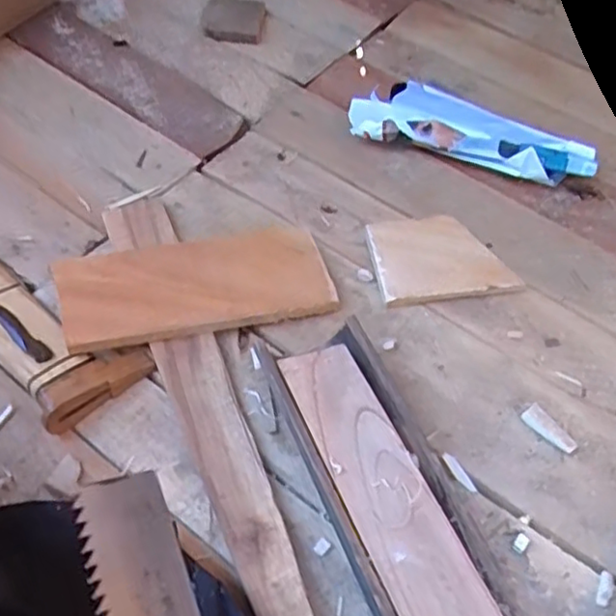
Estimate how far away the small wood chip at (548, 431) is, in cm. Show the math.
Edges: (526, 408), (571, 453)
True size: about 5.4 cm
Size in pixels = sqrt((571 - 526)^2 + (453 - 408)^2) = 64 px
Focal length: about 650 px
Distance from the camera = focal length * true size / size in pixels = 650 * 5.4 / 64 = 54.8 cm
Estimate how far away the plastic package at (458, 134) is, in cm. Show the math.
Edges: (350, 101), (597, 165)
True size: about 28.6 cm
Size in pixels = sqrt((597 - 350)^2 + (165 - 101)^2) = 255 px
Distance from the camera = focal length * true size / size in pixels = 650 * 28.6 / 255 = 72.9 cm
